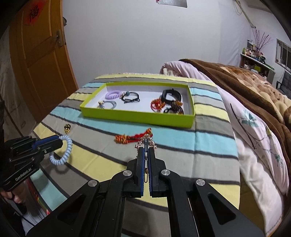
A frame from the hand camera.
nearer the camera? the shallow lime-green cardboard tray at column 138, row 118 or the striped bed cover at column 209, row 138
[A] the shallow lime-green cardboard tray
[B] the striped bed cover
B
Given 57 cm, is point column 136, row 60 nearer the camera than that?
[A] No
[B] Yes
A
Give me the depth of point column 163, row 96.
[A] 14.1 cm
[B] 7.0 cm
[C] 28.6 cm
C
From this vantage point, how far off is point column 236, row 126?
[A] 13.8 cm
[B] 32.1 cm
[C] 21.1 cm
B
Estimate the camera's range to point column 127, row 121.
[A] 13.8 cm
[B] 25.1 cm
B
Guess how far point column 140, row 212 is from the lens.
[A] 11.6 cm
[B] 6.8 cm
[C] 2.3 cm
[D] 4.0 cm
A
